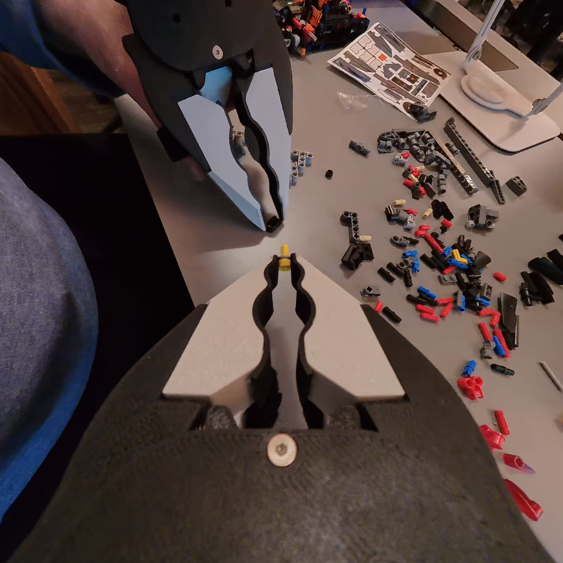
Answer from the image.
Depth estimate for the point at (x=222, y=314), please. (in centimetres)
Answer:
8.9 cm
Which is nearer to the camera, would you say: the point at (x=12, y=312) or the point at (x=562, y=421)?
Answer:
the point at (x=12, y=312)
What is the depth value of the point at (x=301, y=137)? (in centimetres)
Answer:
27.5 cm
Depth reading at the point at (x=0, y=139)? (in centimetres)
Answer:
30.1 cm
